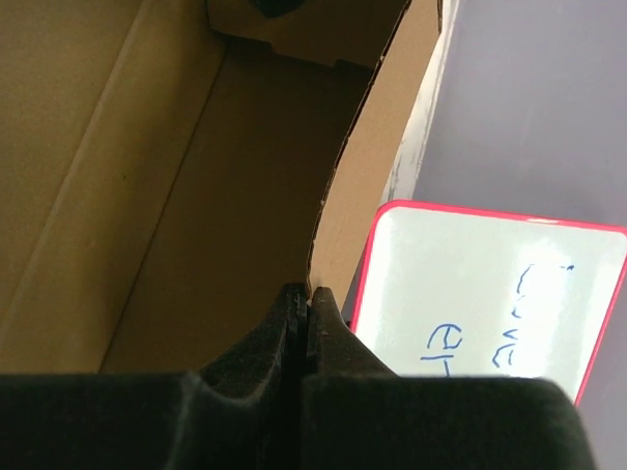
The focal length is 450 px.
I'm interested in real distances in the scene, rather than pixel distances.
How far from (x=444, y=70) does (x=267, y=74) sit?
408mm

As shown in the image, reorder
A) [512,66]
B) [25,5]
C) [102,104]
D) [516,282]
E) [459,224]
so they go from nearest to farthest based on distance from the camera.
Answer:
[25,5], [102,104], [459,224], [516,282], [512,66]

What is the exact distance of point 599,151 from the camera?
47.6cm

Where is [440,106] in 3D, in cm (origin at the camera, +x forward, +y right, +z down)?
(55.2, 15.8, -16.0)

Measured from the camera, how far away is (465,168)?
0.552 meters

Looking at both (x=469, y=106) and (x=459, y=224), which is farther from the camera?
(x=469, y=106)

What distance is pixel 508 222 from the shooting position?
1.375 feet

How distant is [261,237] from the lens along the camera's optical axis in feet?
0.620

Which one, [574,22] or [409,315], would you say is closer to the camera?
[409,315]

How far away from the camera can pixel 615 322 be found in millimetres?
501

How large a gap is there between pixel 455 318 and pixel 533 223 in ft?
0.389

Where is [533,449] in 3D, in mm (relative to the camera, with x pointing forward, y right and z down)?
(29, 15, 14)

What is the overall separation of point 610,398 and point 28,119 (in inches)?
24.58

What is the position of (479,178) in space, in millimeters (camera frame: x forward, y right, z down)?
(546, 204, -69)

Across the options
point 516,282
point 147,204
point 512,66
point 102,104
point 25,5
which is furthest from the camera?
point 512,66

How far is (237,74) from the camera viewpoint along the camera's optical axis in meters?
0.200

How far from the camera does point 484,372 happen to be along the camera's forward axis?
0.466 m

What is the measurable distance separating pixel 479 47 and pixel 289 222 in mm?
444

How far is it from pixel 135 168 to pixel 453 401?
0.175 metres

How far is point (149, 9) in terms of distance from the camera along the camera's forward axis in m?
0.163

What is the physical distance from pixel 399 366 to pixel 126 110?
357 millimetres

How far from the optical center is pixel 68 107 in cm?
15.0

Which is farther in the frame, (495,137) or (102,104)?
(495,137)
